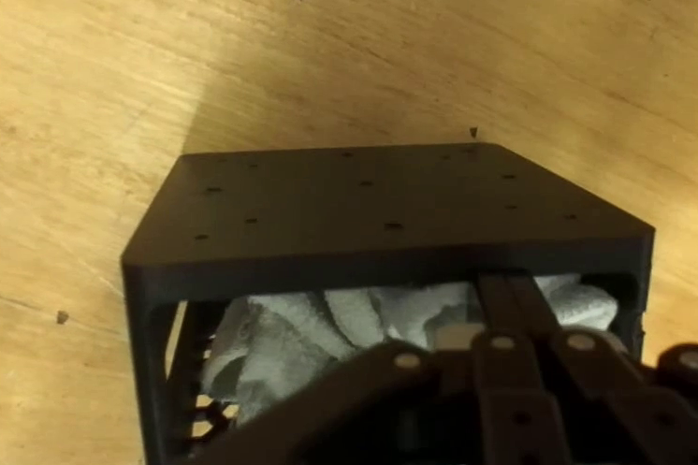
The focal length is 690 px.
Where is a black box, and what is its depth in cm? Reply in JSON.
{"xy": [375, 202], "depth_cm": 20.5}
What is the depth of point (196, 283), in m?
0.16
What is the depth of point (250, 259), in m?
0.16
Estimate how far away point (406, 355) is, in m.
0.12
